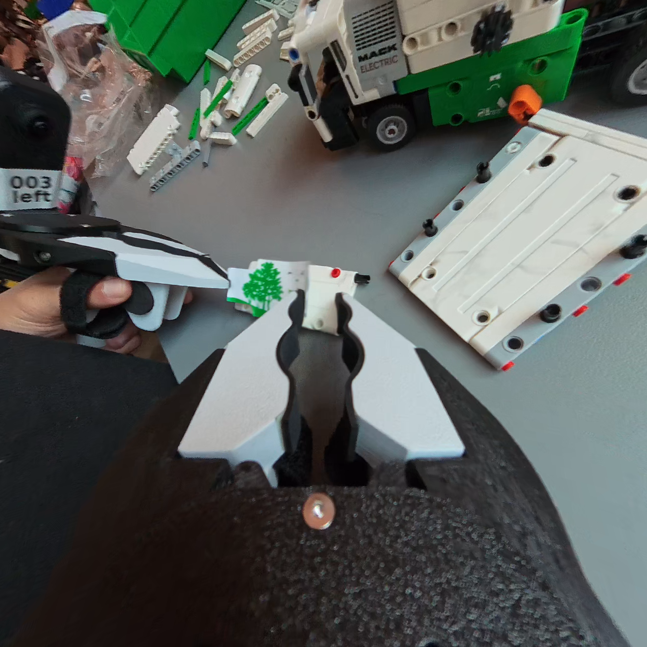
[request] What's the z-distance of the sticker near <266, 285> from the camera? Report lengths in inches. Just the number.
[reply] 6.9
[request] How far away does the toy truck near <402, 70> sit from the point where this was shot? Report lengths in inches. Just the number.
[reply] 5.1
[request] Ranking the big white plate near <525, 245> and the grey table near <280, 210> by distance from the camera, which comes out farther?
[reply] grey table
